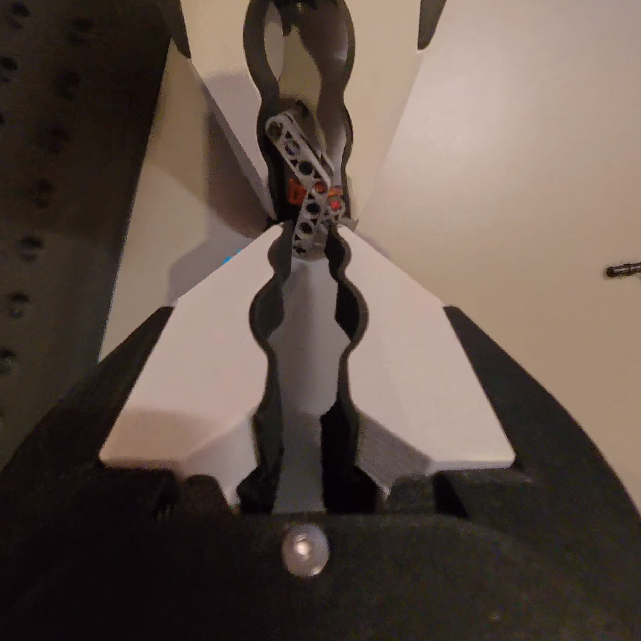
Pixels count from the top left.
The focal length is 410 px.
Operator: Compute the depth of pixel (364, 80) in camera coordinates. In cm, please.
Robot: 11.6
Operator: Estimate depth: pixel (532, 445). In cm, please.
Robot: 7.0
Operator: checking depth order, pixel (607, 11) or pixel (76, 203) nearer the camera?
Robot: pixel (76, 203)
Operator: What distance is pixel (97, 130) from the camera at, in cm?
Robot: 15.0
